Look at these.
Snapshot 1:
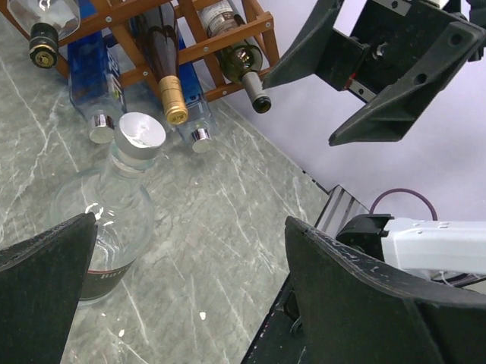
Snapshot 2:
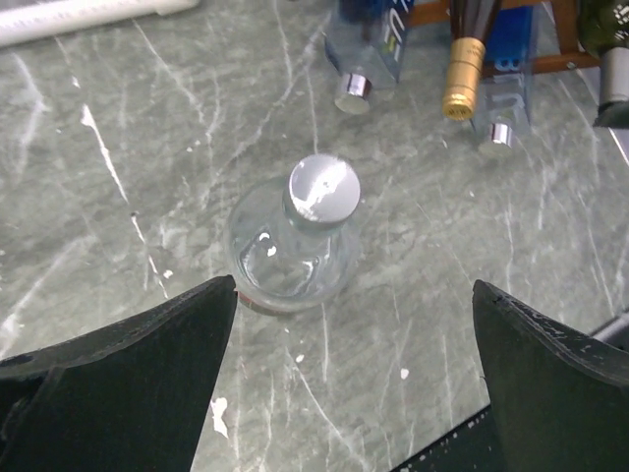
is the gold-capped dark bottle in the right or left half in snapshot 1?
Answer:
Left
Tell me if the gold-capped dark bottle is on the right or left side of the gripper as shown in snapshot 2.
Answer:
Right
